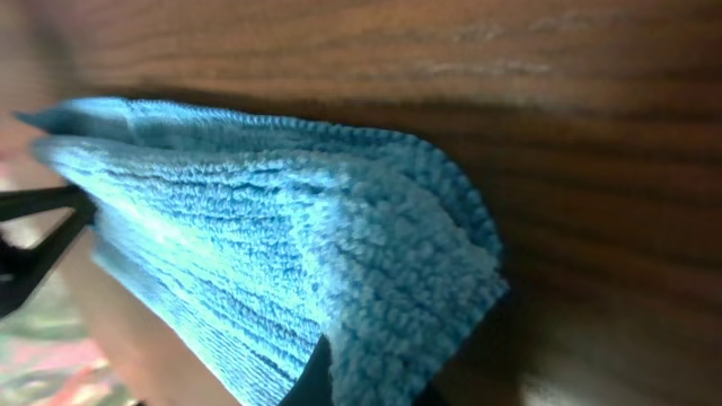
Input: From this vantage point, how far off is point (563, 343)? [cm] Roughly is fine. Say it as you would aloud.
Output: seven centimetres
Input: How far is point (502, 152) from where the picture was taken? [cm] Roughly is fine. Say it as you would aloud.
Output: six centimetres
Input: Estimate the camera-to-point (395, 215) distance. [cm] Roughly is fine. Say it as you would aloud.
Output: seven centimetres
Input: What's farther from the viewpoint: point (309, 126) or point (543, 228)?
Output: point (309, 126)
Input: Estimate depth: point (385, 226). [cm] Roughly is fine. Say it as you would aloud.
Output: seven centimetres
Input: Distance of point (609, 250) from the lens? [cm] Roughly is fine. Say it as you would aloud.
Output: six centimetres
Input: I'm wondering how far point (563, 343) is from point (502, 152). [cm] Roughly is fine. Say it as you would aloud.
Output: four centimetres
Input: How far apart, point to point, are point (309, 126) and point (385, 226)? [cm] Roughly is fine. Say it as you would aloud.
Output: three centimetres
